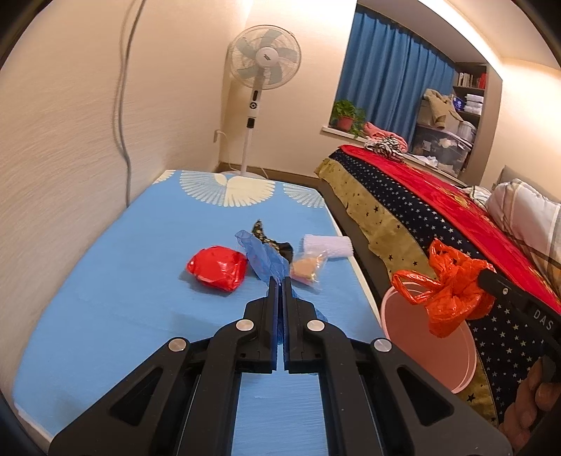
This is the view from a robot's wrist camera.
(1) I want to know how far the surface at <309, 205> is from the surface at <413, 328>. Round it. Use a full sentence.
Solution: The surface at <309, 205> and the surface at <413, 328> sit about 40 cm from each other.
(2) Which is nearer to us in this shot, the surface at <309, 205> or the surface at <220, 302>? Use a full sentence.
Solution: Checking the surface at <309, 205> against the surface at <220, 302>, the one with less depth is the surface at <220, 302>.
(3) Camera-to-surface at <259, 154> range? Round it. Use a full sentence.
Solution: The surface at <259, 154> sits 157 cm from the camera.
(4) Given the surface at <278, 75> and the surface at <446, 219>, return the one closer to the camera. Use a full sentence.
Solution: Weighing the surface at <278, 75> against the surface at <446, 219> for camera distance, the nearer is the surface at <446, 219>.
